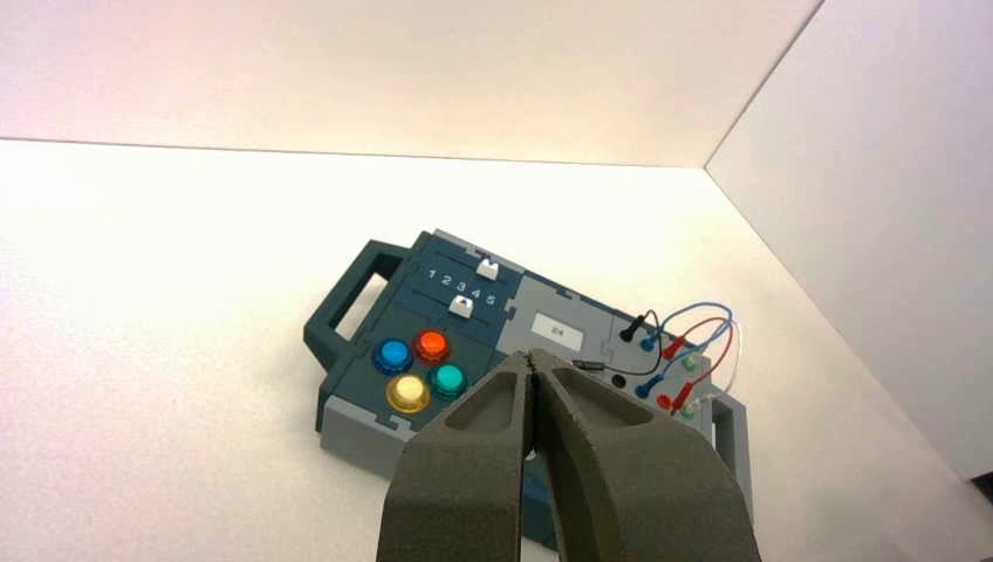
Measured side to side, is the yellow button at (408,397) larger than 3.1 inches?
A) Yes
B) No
B
